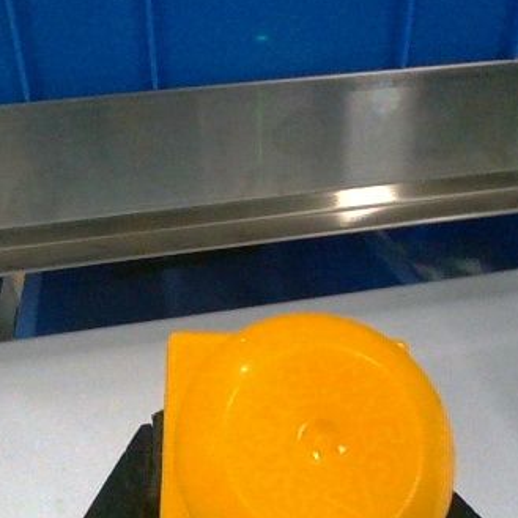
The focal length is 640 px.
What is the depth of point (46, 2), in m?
0.30
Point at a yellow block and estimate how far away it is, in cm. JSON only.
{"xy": [309, 477], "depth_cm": 6.3}
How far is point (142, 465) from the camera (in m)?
0.08
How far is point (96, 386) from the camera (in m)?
0.42
